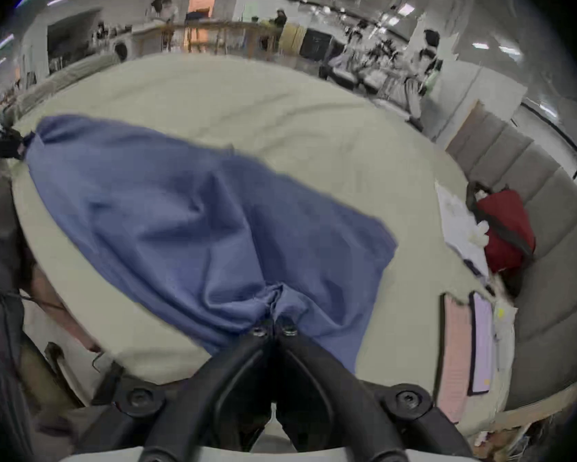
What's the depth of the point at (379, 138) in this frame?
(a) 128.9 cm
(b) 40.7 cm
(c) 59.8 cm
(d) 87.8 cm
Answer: (b)
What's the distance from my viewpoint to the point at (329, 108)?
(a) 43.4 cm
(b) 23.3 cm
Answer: (a)
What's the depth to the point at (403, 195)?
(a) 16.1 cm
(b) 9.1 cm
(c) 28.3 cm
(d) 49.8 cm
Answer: (c)
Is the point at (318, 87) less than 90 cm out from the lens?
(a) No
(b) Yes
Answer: (b)
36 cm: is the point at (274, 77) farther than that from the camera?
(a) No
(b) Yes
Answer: (b)
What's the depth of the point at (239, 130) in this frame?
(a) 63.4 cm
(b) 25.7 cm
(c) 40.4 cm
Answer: (b)
